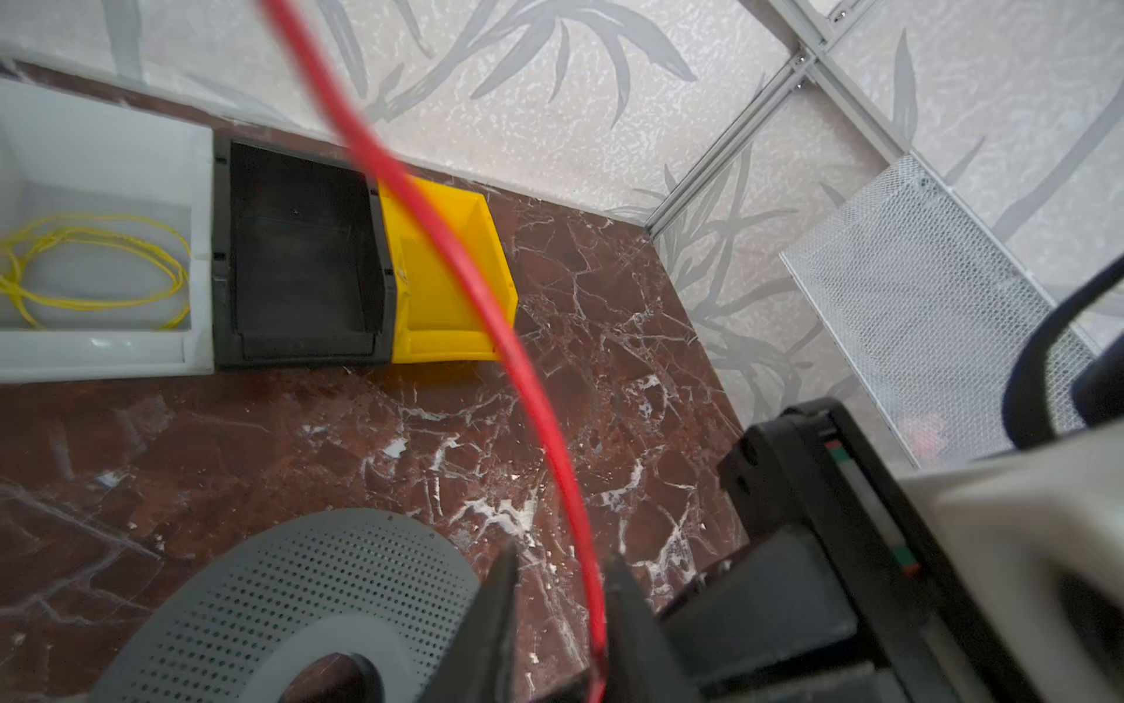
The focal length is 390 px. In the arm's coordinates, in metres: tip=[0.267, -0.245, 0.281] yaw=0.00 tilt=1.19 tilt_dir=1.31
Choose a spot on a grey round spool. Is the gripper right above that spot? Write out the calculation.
Grey round spool: at (353, 582)
Spot straight below the gripper: (364, 636)
Gap right in the picture ≈ -0.013 m
Gap up in the picture ≈ 0.025 m
Picture right, in the arm's axes = (cos(yaw), sin(yaw)) = (cos(0.00), sin(0.00)) = (1.000, 0.000)
Picture up, in the arm's axes = (-sin(yaw), cos(yaw)) = (0.000, 1.000)
Move = gap right × picture right + gap up × picture up = -0.013 × (1.000, 0.000) + 0.025 × (0.000, 1.000) = (-0.013, 0.025) m
New position = tip + move = (0.267, -0.245) + (-0.013, 0.025) = (0.254, -0.220) m
Length of the move = √((-0.013)² + 0.025²) = 0.028 m
Lined up (within 0.02 m)? 0.028 ≥ 0.02, so no
